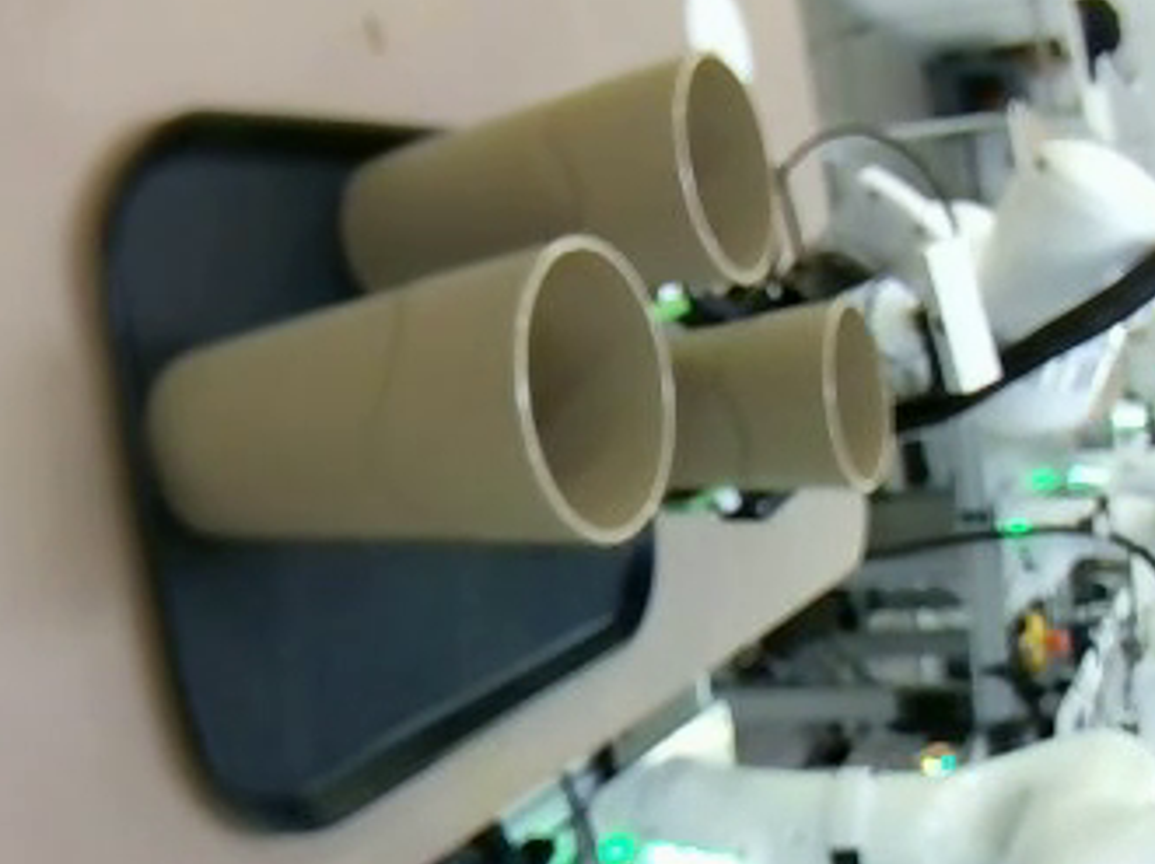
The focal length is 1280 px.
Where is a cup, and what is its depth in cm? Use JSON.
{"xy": [474, 404], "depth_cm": 32.3}
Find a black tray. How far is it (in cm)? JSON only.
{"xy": [334, 666], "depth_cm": 48.5}
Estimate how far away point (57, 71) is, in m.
0.364
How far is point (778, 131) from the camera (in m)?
0.921
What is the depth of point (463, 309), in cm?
33.0
